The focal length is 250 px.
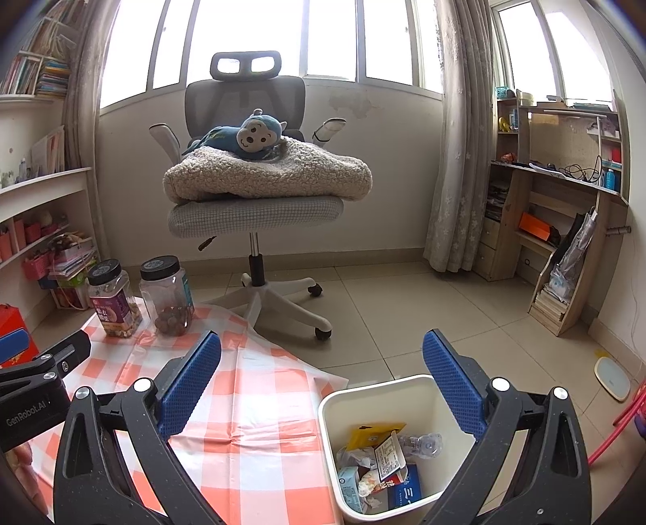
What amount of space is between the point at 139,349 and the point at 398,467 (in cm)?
55.7

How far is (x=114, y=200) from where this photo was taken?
102.9 centimetres

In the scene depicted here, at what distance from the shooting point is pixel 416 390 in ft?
1.25

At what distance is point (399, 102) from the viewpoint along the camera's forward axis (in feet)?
3.85

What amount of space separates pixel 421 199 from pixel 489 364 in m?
1.05

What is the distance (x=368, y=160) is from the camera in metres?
1.29

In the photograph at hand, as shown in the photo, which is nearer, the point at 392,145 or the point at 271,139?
the point at 271,139

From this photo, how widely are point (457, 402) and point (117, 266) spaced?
61.0cm

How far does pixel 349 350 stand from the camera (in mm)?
826

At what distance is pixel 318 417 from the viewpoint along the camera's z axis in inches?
12.56

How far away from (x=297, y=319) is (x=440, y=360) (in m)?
0.80

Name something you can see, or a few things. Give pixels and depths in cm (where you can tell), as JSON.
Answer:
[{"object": "white bin", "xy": [408, 392], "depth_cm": 38.1}, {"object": "crushed clear bottle", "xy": [422, 442]}]

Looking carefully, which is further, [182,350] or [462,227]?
[462,227]

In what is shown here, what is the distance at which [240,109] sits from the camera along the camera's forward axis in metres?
0.87

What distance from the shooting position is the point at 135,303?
484mm

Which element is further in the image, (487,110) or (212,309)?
(487,110)

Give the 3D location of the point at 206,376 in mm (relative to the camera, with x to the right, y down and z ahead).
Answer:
(-51, 49, 92)

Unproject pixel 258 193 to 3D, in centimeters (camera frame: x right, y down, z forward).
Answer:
(-15.4, -16.7, 56.0)
